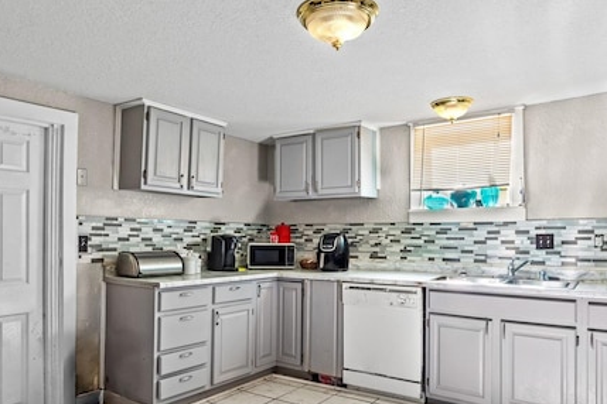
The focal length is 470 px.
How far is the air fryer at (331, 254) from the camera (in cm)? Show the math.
Opposite edges: (333, 232), (333, 271)
Real size ≈ 35.1 cm
Apparent size = 271 - 232 = 39 px
Depth = focal length · real size / apparent size = 470 · 35.1 / 39 = 423.0 cm
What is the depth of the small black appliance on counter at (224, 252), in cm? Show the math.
Opposite edges: (222, 233), (222, 271)
Real size ≈ 32.9 cm
Apparent size = 271 - 233 = 38 px
Depth = focal length · real size / apparent size = 470 · 32.9 / 38 = 406.9 cm
